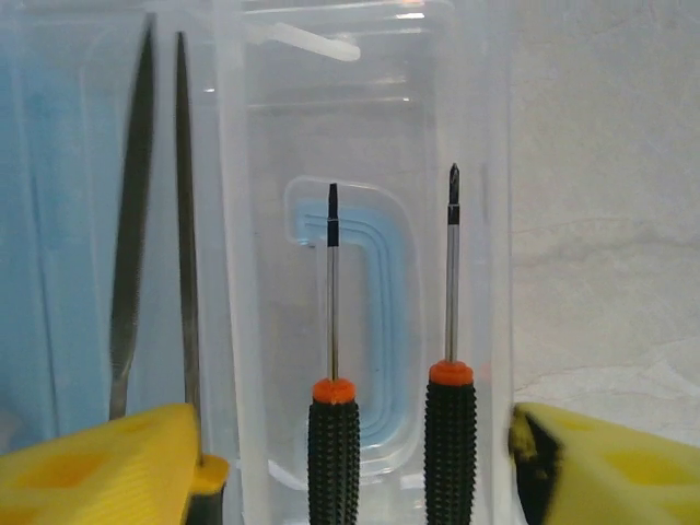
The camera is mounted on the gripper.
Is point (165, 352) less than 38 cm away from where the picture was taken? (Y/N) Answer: Y
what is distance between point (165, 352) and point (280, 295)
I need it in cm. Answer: They're about 7.0 cm apart.
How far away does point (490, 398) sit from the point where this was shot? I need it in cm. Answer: Depth: 22.5 cm.
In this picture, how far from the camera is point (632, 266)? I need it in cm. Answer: Maybe 21.8 cm.
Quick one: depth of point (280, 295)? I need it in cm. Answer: The depth is 22.4 cm.
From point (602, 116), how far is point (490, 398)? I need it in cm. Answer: About 15.4 cm, straight-line.
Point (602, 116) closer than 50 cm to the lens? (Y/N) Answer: Y
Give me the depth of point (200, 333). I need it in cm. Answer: Somewhere near 22.8 cm.
